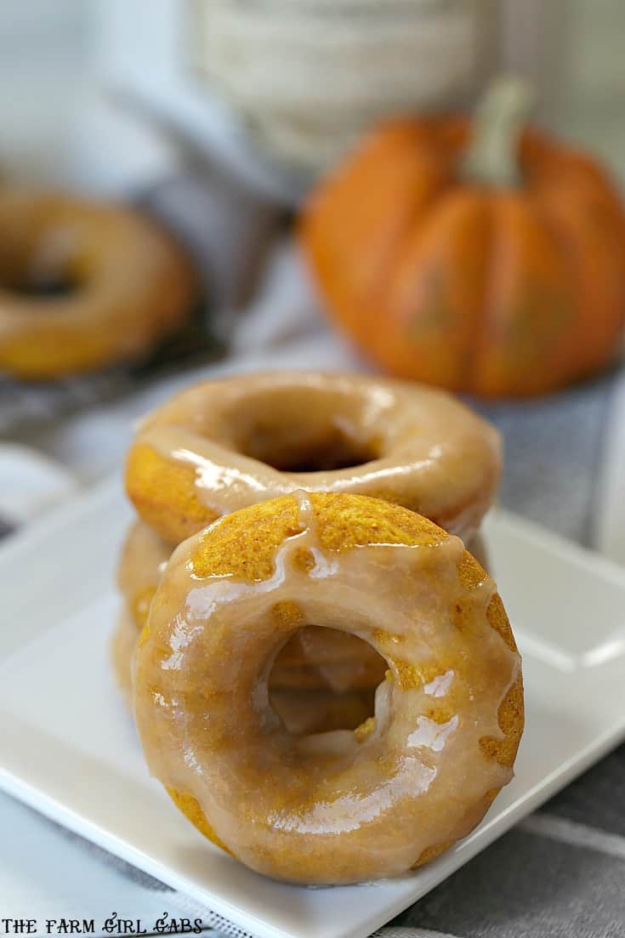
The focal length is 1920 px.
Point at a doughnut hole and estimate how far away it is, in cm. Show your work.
Location: (305, 434)
Opposite edges: (237, 428), (382, 440)
Apparent size = sqrt((382 - 237)^2 + (440 - 428)^2) = 145 px
True size: about 3.2 cm
Depth = focal length * true size / apparent size = 1920 * 3.2 / 145 = 42.4 cm
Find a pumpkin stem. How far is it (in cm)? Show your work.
Location: (498, 133)
Opposite edges: (485, 184), (514, 76)
Apparent size = sqrt((514 - 485)^2 + (184 - 76)^2) = 112 px
True size: about 3.4 cm
Depth = focal length * true size / apparent size = 1920 * 3.4 / 112 = 58.3 cm
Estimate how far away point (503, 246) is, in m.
0.570
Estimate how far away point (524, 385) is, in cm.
58.3
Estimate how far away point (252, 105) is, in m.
0.632
